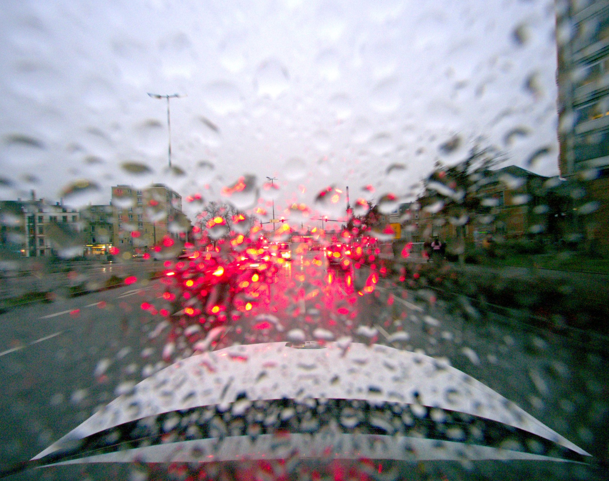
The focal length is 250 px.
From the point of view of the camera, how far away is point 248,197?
126 feet

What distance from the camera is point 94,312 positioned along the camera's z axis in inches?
238

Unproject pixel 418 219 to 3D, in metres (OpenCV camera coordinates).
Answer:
(6.35, -1.12, 13.99)

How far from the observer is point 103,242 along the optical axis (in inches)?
3095

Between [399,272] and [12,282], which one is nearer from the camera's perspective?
[399,272]

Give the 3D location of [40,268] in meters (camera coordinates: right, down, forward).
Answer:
(-21.30, 2.27, 19.88)

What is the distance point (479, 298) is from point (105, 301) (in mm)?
10626

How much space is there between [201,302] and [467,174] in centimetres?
817

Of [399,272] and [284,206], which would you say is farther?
[284,206]

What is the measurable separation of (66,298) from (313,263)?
14439mm

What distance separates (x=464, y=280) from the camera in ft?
27.3

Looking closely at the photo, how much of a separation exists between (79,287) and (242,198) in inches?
1137

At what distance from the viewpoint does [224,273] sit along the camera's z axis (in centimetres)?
719

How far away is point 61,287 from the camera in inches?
390

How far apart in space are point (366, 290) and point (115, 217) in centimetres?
9218

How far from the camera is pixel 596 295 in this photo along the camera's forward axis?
4.44m

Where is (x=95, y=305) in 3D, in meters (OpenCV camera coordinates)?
(-5.78, 1.78, 6.78)

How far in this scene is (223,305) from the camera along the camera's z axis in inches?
269

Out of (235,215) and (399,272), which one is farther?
(235,215)

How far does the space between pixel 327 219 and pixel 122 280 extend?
1217 inches

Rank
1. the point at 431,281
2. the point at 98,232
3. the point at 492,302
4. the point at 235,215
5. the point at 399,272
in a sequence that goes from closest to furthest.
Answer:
the point at 492,302
the point at 431,281
the point at 399,272
the point at 235,215
the point at 98,232

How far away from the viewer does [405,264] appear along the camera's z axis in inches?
558

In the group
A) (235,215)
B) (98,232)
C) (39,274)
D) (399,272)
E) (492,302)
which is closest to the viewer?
(492,302)
